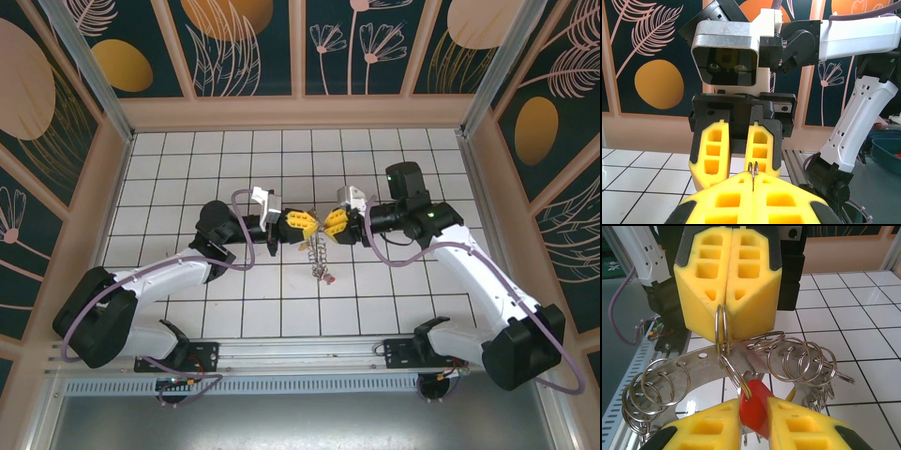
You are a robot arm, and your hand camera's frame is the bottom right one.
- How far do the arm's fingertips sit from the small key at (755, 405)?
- 1.0 centimetres
